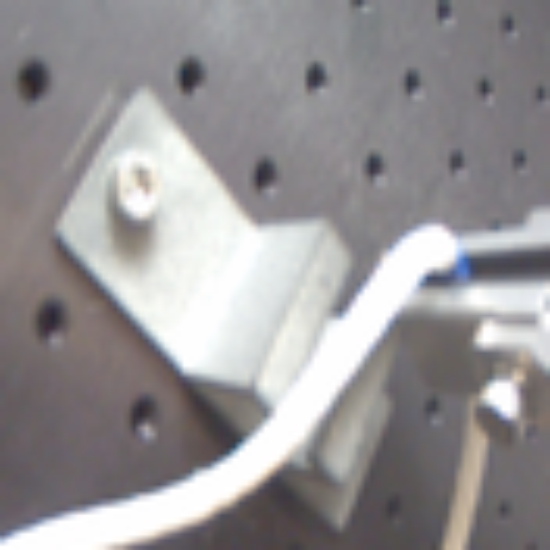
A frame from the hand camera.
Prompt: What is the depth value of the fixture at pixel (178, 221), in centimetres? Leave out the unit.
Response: 13.2

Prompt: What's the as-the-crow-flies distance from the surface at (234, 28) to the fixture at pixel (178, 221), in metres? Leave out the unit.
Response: 0.037

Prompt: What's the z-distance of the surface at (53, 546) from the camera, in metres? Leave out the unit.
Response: 0.106

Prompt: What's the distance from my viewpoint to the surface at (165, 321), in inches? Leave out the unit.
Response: 5.1

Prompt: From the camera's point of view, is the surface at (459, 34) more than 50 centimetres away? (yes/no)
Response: No.

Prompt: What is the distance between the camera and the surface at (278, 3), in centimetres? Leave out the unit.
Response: 15.2

